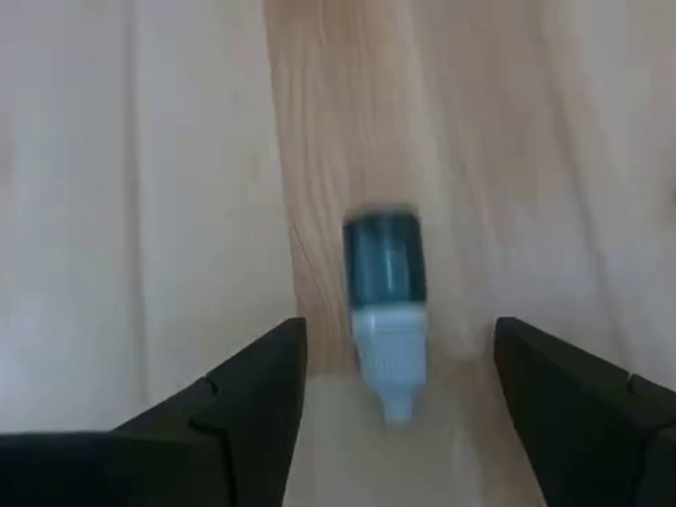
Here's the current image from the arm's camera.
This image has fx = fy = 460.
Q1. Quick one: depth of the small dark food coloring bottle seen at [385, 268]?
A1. about 0.104 metres

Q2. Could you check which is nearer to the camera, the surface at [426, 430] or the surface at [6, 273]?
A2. the surface at [426, 430]

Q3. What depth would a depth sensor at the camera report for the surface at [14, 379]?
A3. about 0.134 metres

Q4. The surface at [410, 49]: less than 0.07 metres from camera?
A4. nope

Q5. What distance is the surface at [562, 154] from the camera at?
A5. about 0.119 metres

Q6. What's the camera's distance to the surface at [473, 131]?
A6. about 0.124 metres

